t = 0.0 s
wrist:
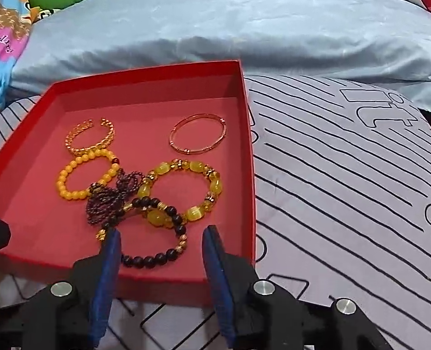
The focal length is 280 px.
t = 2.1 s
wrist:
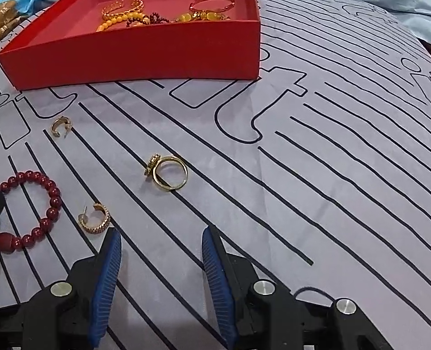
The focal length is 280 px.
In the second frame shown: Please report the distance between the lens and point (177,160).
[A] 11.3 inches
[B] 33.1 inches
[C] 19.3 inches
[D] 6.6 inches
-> [D]
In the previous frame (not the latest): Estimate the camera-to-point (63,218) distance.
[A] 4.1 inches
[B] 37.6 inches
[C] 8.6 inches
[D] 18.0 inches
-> [C]
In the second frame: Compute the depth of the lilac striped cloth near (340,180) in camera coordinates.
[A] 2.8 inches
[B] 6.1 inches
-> [B]
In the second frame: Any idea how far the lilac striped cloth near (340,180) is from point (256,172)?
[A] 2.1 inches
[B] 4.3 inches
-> [A]
